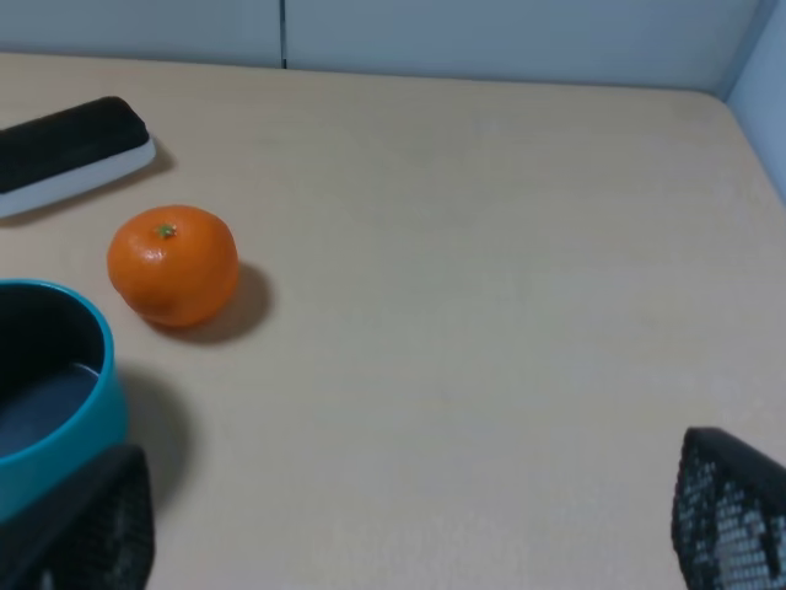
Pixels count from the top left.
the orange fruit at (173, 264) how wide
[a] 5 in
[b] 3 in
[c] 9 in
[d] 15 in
b
